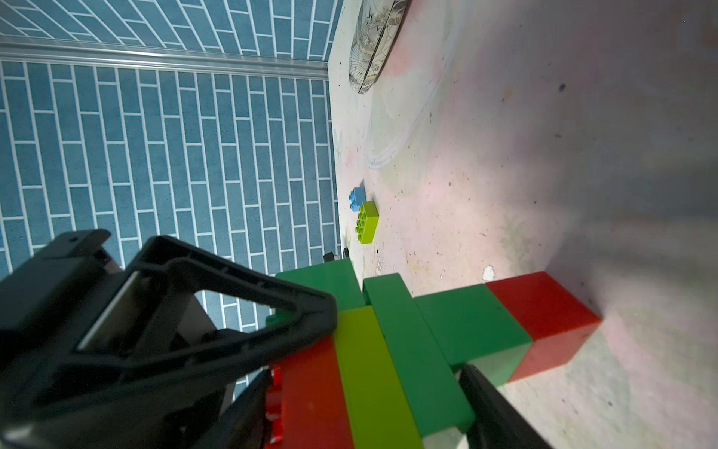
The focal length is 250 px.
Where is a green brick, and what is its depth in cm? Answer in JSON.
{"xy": [439, 406], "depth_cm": 7.6}
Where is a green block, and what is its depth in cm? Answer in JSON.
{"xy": [479, 335], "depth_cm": 9.9}
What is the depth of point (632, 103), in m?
0.096
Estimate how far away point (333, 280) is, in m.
0.116
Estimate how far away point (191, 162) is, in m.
0.673
